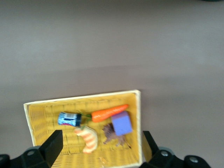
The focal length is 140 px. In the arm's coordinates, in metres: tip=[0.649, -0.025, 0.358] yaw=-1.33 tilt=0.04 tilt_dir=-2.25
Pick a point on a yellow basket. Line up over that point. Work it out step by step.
Yellow basket: pixel (34, 123)
Where the gripper would land: (106, 86)
Offset right in the picture: about -0.259 m
Offset up in the picture: about -0.121 m
Picture right, in the arm's axes = (cos(yaw), sin(yaw)) = (cos(-1.33), sin(-1.33)) = (0.238, -0.971)
Picture up, in the arm's axes = (-sin(yaw), cos(yaw)) = (0.971, 0.238)
Move = offset right * picture right + offset up * picture up = -0.259 * (0.238, -0.971) + (-0.121) * (0.971, 0.238) = (-0.179, 0.223) m
New position = tip + move = (0.649, -0.025) + (-0.179, 0.223) = (0.470, 0.198) m
Distance to move = sqrt((-0.179)^2 + 0.223^2) = 0.286 m
Lined up to begin with (within 0.02 m)? 0.286 >= 0.02, so no
